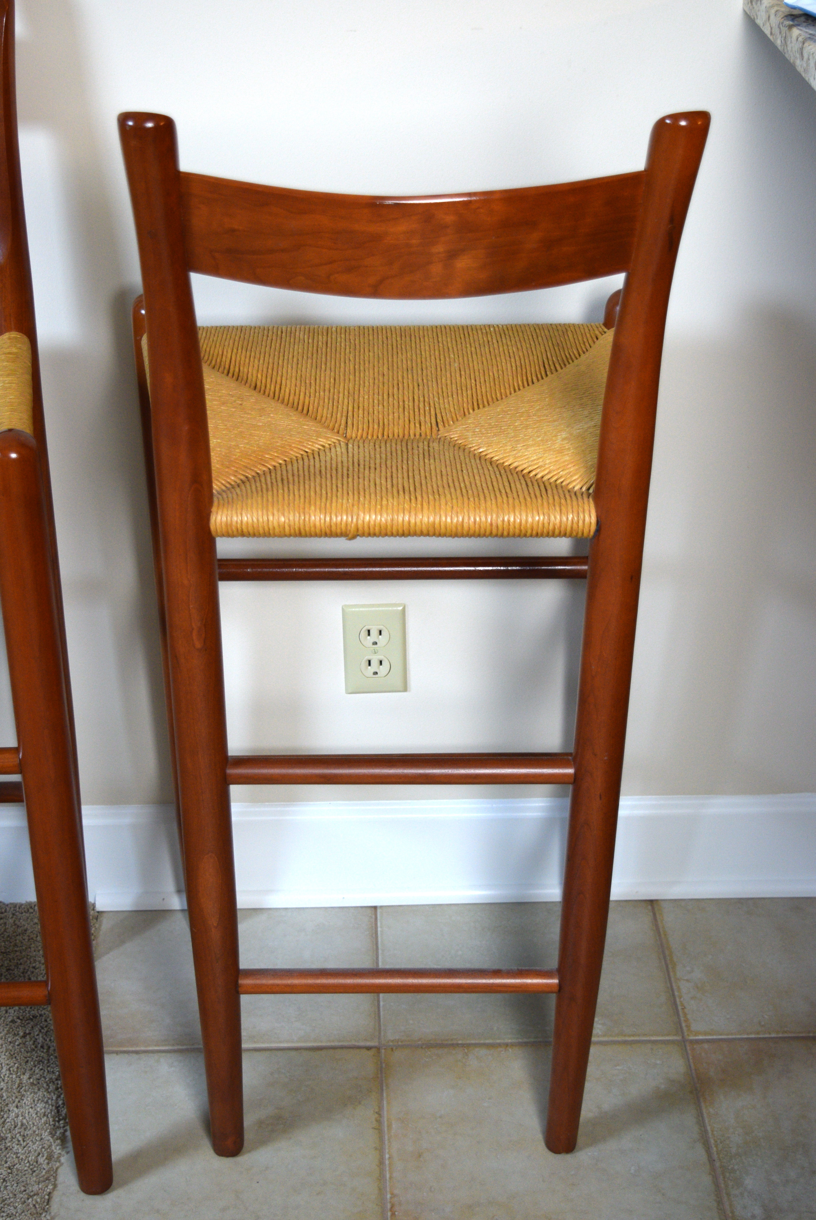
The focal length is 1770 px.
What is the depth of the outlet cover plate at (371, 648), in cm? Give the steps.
Opposite edges: (374, 604), (374, 692)
Real span ≈ 9.9 cm
Apparent span = 692 - 604 = 88 px
Distance from the camera = focal length · real span / apparent span = 1770 · 9.9 / 88 = 199.1 cm
